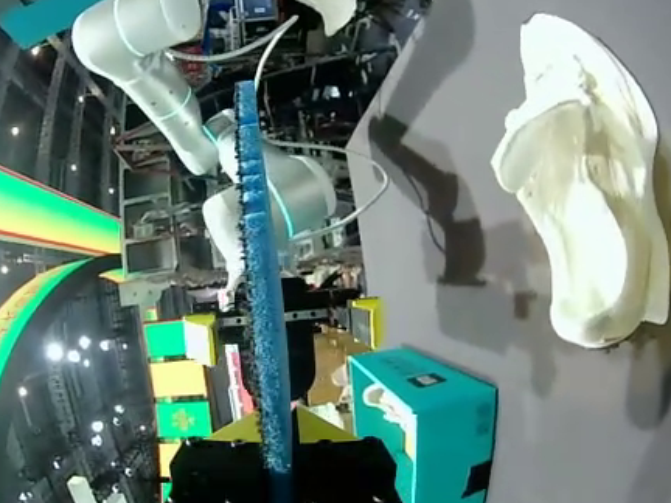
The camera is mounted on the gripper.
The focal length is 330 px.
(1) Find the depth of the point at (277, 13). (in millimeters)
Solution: Around 3741 millimeters.
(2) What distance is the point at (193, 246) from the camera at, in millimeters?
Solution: Somewhere near 2495 millimeters.
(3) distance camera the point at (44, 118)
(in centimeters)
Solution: The camera is 358.4 centimeters from the point at (44, 118).
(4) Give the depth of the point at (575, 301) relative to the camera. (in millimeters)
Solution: Close to 196 millimeters.
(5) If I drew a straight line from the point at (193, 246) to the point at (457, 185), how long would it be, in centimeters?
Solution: Estimated: 241.1 centimeters.
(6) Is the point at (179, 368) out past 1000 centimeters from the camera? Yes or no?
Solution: No.
